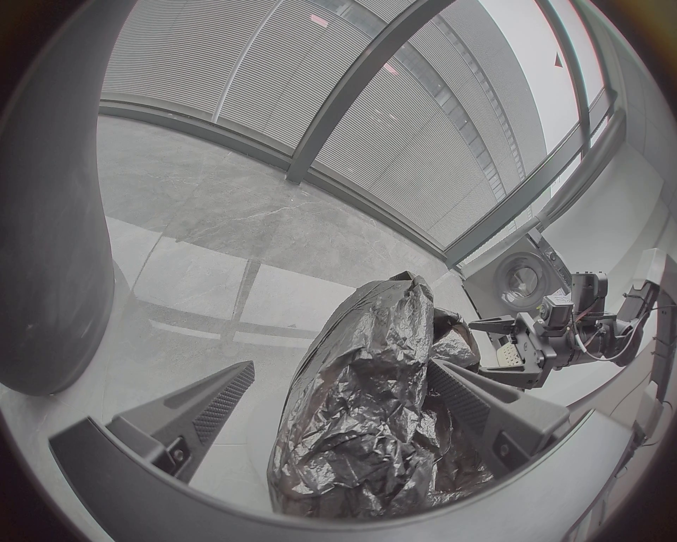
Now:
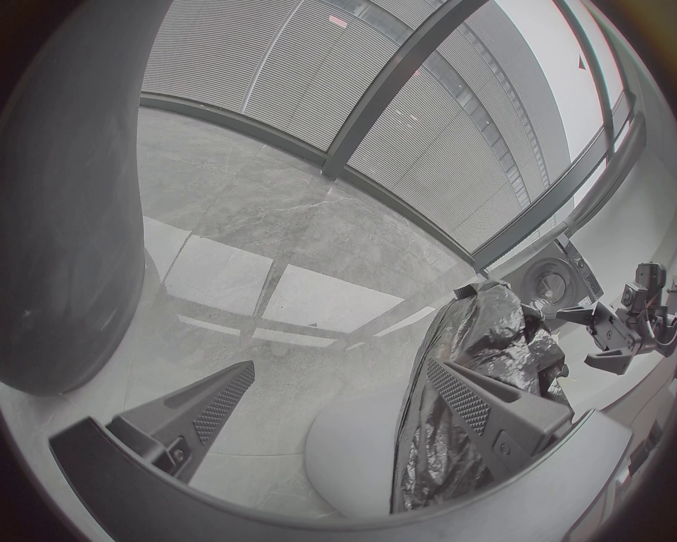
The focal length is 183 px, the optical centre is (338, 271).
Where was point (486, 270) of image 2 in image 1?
[458, 265]
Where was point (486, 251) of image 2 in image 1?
[458, 247]
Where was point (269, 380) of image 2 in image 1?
hidden
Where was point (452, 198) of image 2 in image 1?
[420, 197]
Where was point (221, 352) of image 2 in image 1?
[179, 354]
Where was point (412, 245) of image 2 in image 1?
[376, 245]
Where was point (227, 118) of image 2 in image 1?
[194, 126]
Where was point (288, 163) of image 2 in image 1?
[251, 170]
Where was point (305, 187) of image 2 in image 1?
[266, 193]
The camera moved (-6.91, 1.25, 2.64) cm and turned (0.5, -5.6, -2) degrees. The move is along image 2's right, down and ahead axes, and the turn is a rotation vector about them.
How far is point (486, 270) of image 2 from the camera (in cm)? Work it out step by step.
Same point in image 1: (458, 265)
Lens distortion: too large to triangulate
Depth ~ 140.1 cm
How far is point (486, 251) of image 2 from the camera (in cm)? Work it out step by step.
Same point in image 1: (458, 247)
Lens distortion: too large to triangulate
Depth ~ 127.8 cm
